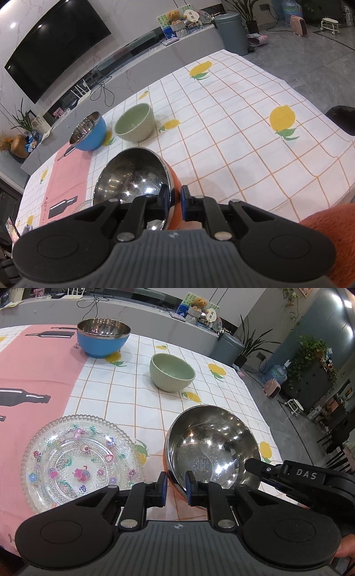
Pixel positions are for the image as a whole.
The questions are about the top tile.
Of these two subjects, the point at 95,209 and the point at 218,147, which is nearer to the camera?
the point at 95,209

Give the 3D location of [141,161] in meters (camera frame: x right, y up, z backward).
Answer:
(-0.037, -0.013, -0.183)

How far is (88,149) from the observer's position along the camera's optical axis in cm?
43.3

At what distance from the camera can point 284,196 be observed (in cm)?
17.2

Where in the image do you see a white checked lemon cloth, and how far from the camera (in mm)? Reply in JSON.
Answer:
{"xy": [244, 137], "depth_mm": 257}

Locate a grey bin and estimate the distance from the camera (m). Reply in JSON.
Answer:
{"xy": [232, 33], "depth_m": 1.079}

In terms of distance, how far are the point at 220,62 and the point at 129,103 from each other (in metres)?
0.328

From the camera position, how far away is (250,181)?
8.20 inches

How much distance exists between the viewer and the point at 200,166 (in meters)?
0.263

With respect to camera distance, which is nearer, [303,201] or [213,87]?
[303,201]

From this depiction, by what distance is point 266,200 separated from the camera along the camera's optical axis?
183mm

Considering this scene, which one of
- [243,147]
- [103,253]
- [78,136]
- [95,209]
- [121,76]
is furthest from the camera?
[121,76]

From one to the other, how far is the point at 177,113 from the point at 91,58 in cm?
159.3

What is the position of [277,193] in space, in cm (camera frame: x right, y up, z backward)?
(13.1, -5.7, -17.9)

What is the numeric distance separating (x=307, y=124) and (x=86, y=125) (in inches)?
22.20

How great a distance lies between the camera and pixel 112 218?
73mm

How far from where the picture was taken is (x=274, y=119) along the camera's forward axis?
0.813 feet

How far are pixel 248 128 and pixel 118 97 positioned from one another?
1498mm

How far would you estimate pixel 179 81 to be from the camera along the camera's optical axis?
0.478 m
